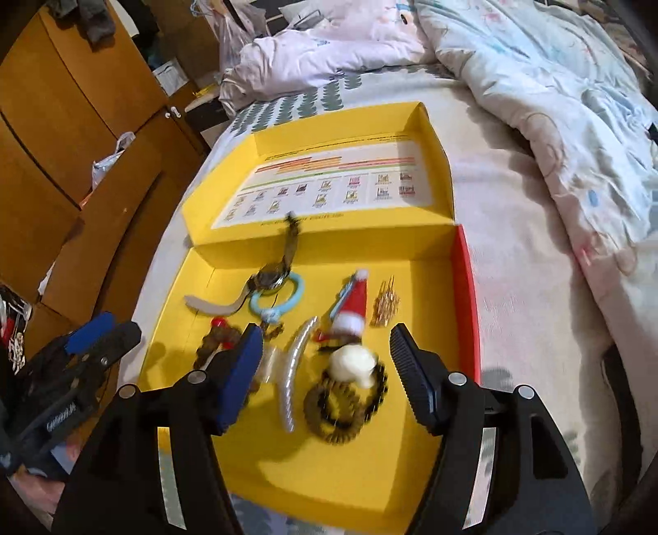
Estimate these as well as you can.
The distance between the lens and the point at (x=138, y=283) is 869 millimetres.
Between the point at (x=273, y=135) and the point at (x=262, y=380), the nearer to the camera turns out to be the point at (x=262, y=380).
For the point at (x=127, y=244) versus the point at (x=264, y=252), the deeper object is the point at (x=127, y=244).
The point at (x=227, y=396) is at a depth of 70 millimetres.
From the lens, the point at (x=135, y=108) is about 848 millimetres away.
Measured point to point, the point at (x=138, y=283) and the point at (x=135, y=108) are 909 millimetres apart.
